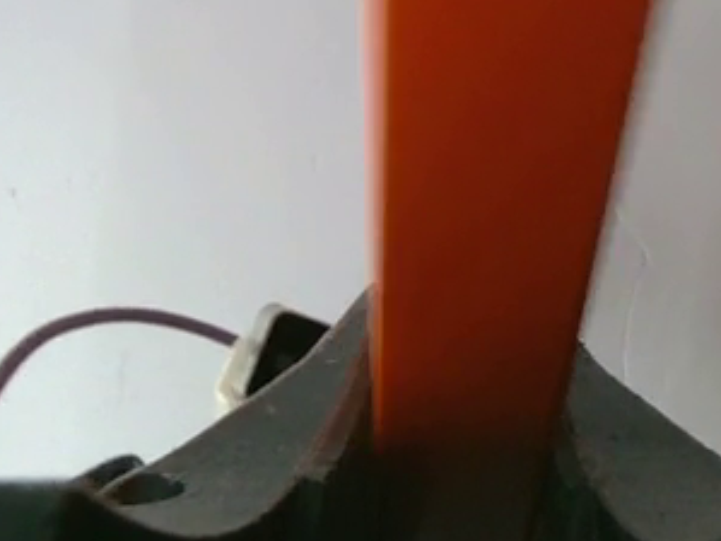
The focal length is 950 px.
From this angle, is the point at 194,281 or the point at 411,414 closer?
the point at 411,414

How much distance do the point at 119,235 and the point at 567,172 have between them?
22.70 inches

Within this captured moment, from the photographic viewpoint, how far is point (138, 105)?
0.594 metres

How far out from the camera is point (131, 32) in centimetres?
58.5

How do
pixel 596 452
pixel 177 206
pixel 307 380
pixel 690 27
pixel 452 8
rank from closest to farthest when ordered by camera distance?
pixel 452 8 → pixel 596 452 → pixel 307 380 → pixel 690 27 → pixel 177 206

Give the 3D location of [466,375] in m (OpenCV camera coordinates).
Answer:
(0.009, 0.009, 0.083)

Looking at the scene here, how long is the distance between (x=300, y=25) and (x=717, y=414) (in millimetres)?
324

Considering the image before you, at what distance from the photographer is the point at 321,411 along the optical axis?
0.313 ft

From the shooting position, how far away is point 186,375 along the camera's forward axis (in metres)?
0.625

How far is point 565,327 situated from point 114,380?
0.594 metres

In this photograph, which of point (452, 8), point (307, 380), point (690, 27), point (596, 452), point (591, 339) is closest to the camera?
point (452, 8)

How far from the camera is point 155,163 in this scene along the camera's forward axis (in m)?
0.599

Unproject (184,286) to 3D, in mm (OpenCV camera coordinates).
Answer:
(-108, 8, 611)

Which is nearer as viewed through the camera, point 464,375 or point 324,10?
point 464,375

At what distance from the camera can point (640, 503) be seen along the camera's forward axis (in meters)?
0.068

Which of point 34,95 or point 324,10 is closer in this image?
point 324,10

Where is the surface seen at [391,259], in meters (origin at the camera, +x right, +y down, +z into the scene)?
(0.003, -0.001, 0.073)

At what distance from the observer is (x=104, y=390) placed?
2.122 ft

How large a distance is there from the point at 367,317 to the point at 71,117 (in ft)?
1.733

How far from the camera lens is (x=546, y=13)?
0.057 meters

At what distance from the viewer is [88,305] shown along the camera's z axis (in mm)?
637

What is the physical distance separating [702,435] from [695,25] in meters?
0.227

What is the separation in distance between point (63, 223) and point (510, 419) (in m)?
0.581
